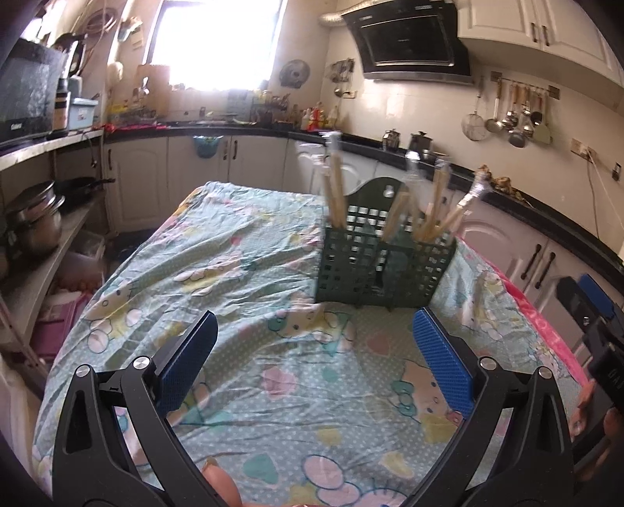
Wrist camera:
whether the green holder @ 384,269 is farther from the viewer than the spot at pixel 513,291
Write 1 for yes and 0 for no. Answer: 0
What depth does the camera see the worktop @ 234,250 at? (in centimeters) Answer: ~39.1 cm
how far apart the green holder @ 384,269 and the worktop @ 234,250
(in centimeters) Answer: ~24.3 cm
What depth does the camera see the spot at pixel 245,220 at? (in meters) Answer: ~0.496 m
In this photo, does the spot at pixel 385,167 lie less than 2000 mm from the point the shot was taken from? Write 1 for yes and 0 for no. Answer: 1
